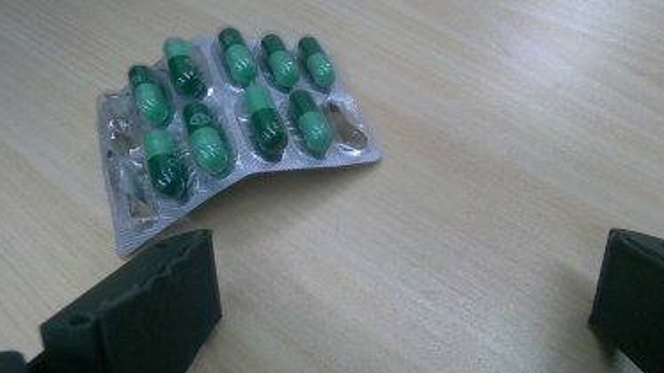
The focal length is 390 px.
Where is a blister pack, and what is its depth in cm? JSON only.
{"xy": [237, 111], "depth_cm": 10.2}
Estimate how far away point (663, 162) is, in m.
0.117
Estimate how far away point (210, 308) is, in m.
0.078
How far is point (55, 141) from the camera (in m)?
0.122
